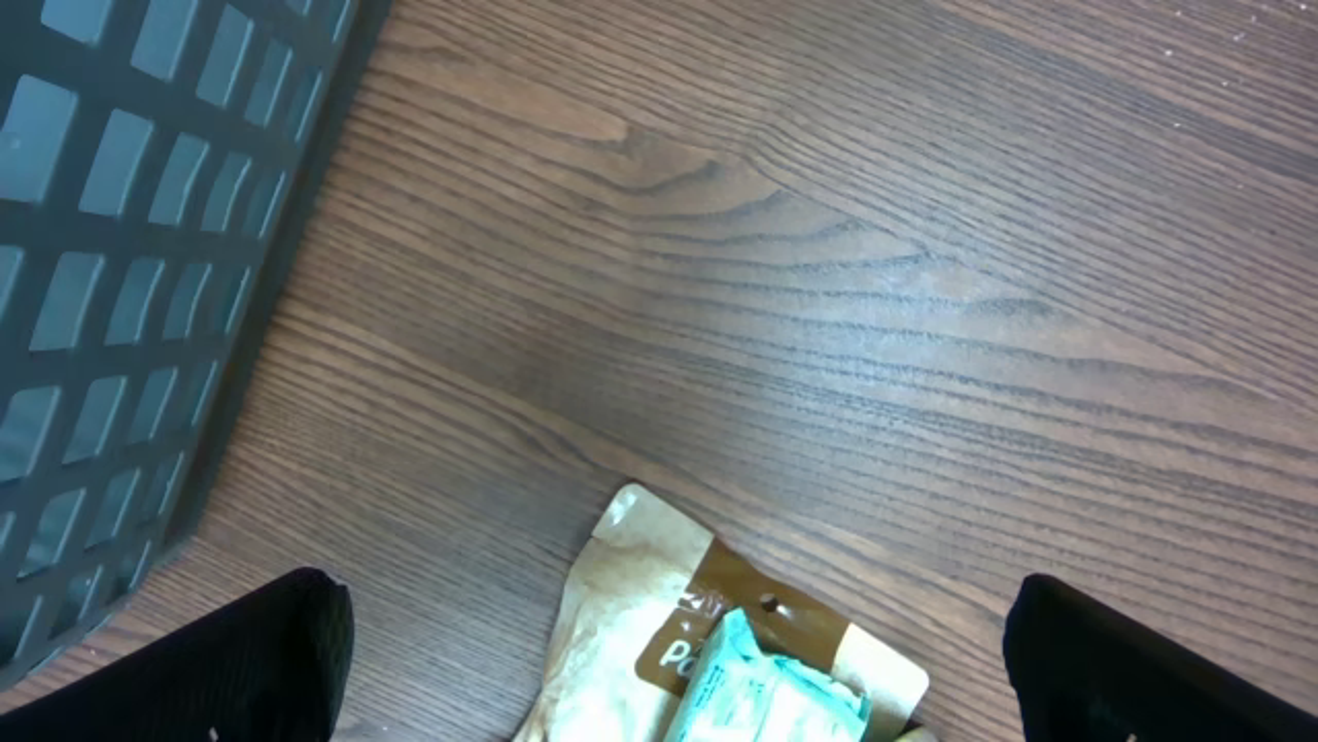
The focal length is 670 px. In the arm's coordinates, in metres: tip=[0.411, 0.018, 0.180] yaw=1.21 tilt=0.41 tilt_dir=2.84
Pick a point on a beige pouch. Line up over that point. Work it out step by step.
Beige pouch: pixel (655, 578)
Spot straight below the gripper: (671, 433)
Error right in the picture ≈ -0.005 m
Error up in the picture ≈ -0.057 m
Picture right, in the arm's axes = (cos(yaw), sin(yaw)) = (cos(1.21), sin(1.21)) = (0.353, 0.936)
Picture up, in the arm's axes = (-sin(yaw), cos(yaw)) = (-0.936, 0.353)
Move = error right × picture right + error up × picture up = -0.005 × (0.353, 0.936) + (-0.057) × (-0.936, 0.353) = (0.052, -0.025) m
New position = tip + move = (0.411, 0.018) + (0.052, -0.025) = (0.463, -0.007) m
Distance to move = √(0.052² + (-0.025)²) = 0.058 m
Lined up before moving (within 0.02 m)? 0.058 ≥ 0.02, so no
